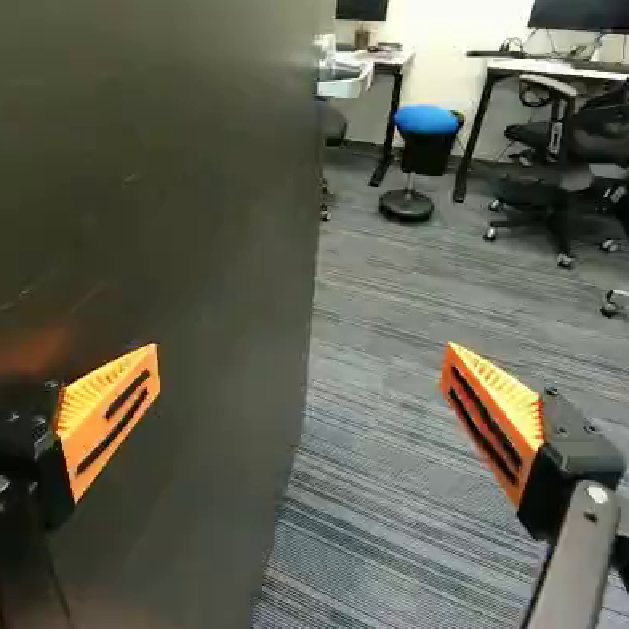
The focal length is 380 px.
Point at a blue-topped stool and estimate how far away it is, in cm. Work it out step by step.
Position in the image: (426, 127)
Edge pixels: (394, 218), (433, 106)
Size in the image = √((433 − 394)² + (218 − 106)²) = 119 px
Real size ≈ 61.0 cm
Distance from the camera = focal length × real size ÷ size in the image = 380 × 61.0 ÷ 119 = 194.8 cm
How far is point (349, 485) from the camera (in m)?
1.036
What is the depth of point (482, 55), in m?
2.295
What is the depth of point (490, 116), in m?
2.641
